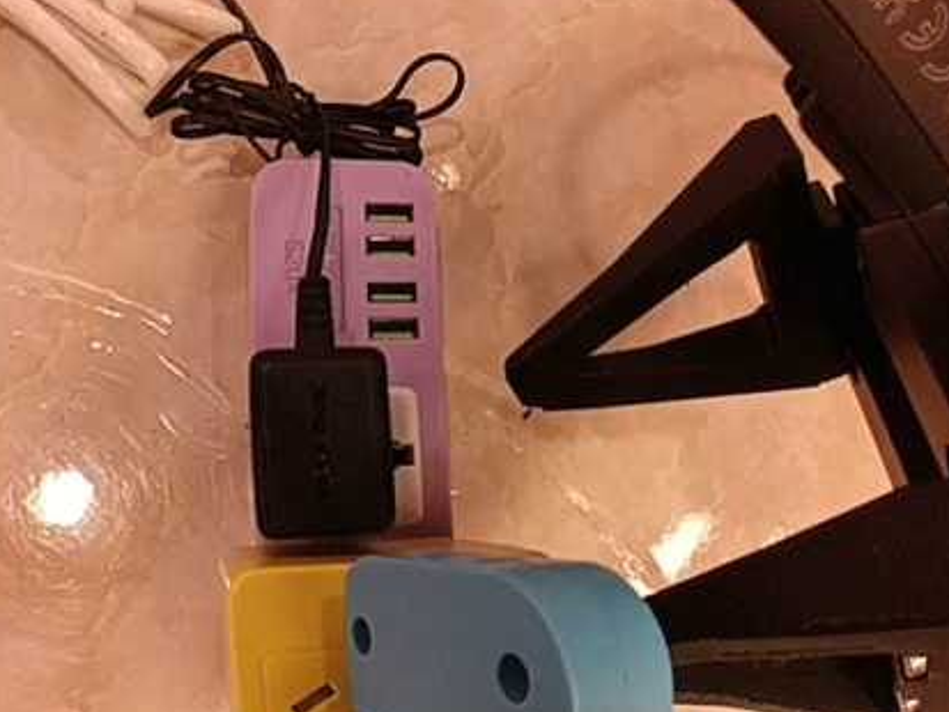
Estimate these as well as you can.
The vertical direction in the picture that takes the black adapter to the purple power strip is up.
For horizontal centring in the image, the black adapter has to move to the right.
